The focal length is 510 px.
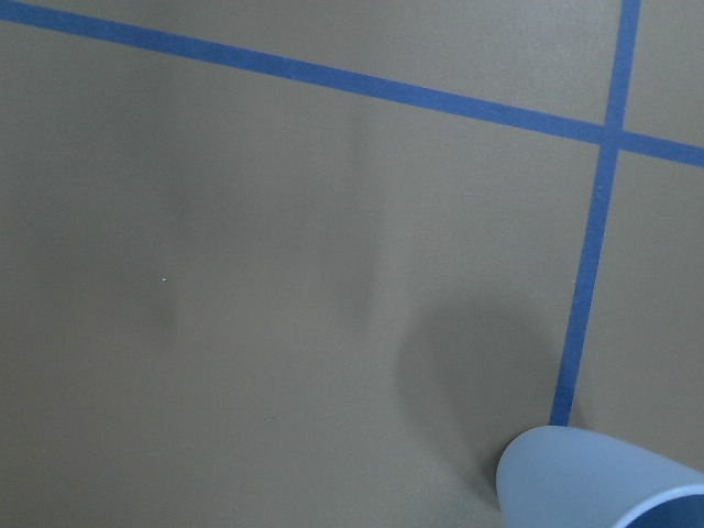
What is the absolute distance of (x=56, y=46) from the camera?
246 millimetres

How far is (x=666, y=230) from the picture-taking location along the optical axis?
10.48 inches

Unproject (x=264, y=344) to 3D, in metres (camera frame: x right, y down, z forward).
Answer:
(-0.043, 0.038, 0.252)

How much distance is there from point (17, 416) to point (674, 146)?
1.169 ft

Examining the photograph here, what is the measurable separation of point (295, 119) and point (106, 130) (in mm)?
91

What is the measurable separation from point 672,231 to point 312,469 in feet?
0.727

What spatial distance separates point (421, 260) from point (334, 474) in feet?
0.378

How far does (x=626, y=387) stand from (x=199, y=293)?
22.3cm

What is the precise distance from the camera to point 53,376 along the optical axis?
0.245 m

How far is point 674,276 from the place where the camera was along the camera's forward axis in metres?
0.267

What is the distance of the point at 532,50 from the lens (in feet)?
0.857

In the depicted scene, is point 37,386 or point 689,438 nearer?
point 37,386

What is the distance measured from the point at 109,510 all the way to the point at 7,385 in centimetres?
7.8

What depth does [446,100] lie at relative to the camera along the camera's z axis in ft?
0.847

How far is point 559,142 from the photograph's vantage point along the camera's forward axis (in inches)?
10.32

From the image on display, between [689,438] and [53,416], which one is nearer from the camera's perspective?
[53,416]

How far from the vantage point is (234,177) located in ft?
0.824

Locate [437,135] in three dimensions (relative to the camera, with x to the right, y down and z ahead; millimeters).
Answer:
(43, -66, 258)

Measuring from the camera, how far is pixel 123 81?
0.813 ft

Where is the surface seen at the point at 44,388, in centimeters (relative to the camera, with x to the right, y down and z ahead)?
(-14.8, 5.9, 24.5)
